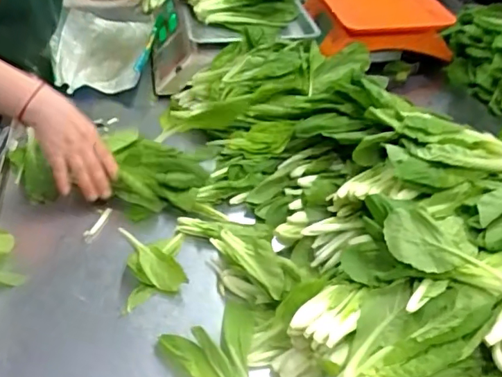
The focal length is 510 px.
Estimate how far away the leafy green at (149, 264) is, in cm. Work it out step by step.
Opposite edges: (124, 229), (124, 312)
True span ≈ 10.9 cm
Span in the image = 312 − 229 = 83 px
Depth = focal length × true span / span in the image = 510 × 10.9 / 83 = 67.0 cm
